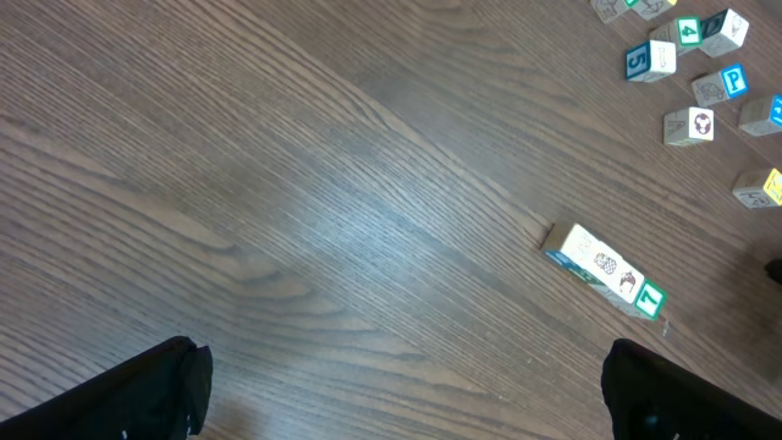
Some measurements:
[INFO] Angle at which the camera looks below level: 75 deg
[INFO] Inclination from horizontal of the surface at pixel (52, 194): 0 deg
